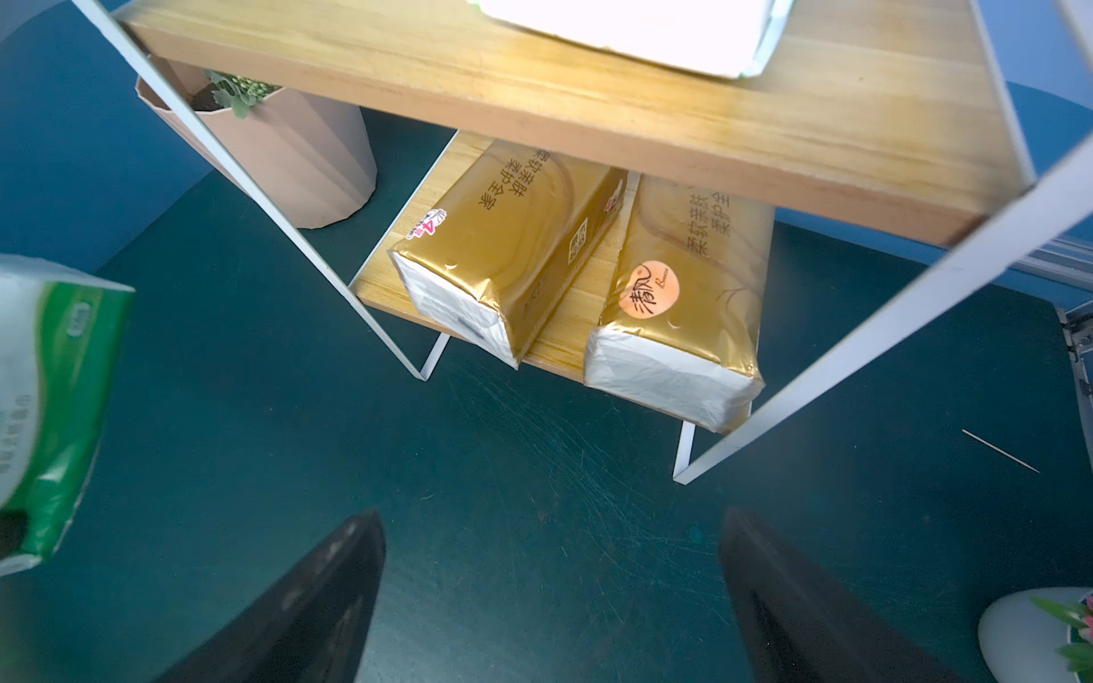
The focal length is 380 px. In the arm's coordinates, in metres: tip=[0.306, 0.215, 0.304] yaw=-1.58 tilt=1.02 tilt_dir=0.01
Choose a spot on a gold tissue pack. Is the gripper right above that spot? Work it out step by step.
Gold tissue pack: at (673, 342)
Going straight down, the gripper lands at: (556, 574)
Gap right in the image ≈ 0.055 m
Gap up in the image ≈ 0.081 m
Image right, in the arm's axes = (cos(yaw), sin(yaw)) = (cos(-1.58), sin(-1.58)) = (-0.009, -1.000)
Image up, in the arm's axes = (-sin(yaw), cos(yaw)) = (1.000, -0.009)
Move = gap right * image right + gap up * image up = 0.055 * (-0.009, -1.000) + 0.081 * (1.000, -0.009) = (0.081, -0.056) m
Target = tip + move = (0.306, 0.215) + (0.081, -0.056) = (0.387, 0.159) m
Distance to move = sqrt(0.081^2 + (-0.056)^2) = 0.098 m
Lined up (within 0.02 m)? 0.098 >= 0.02, so no
